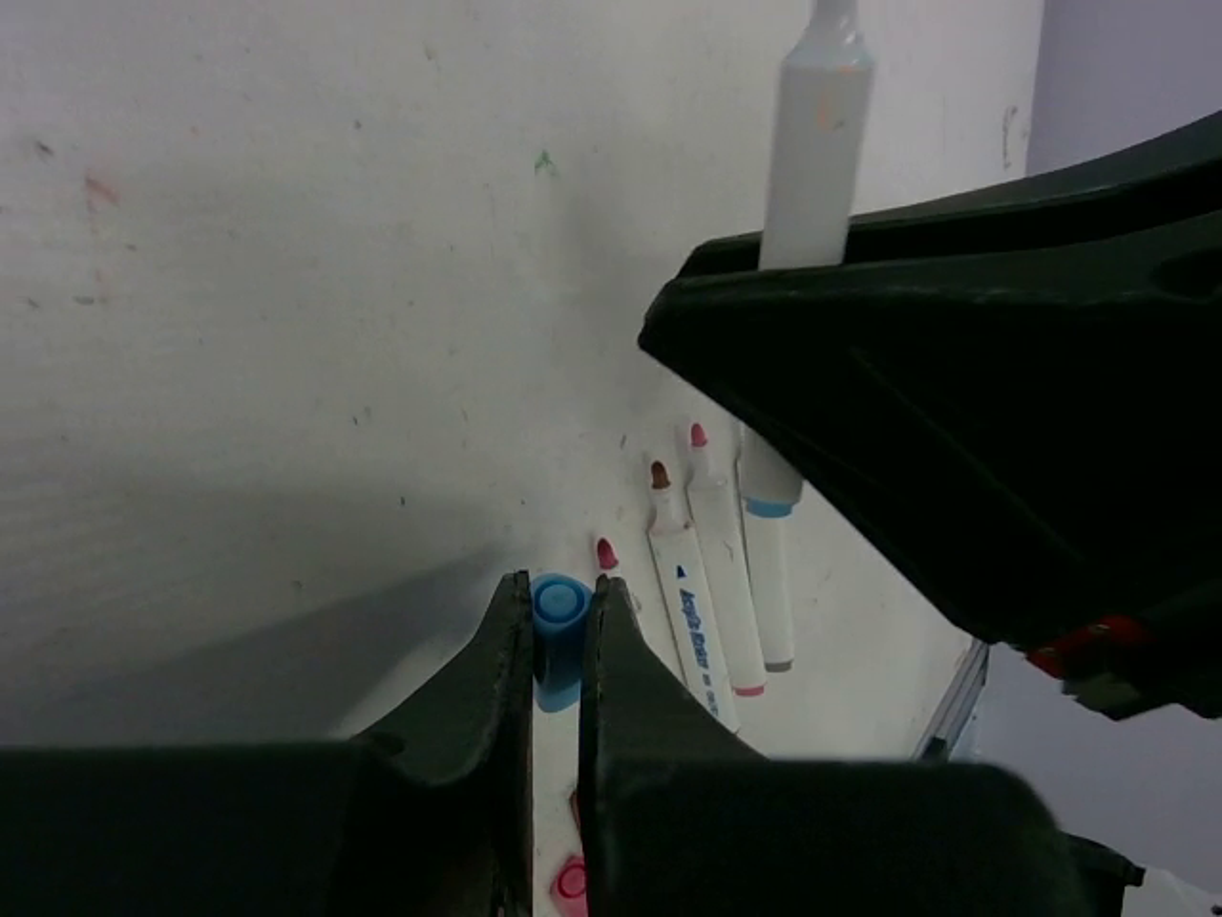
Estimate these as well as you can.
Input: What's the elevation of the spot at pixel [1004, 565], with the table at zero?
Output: Approximately 95mm
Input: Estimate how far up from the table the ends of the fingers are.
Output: Approximately 22mm
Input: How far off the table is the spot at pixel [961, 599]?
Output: Approximately 89mm
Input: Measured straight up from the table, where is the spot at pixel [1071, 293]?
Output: Approximately 100mm
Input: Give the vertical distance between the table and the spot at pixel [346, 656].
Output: Approximately 0mm
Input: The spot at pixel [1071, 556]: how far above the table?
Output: Approximately 104mm
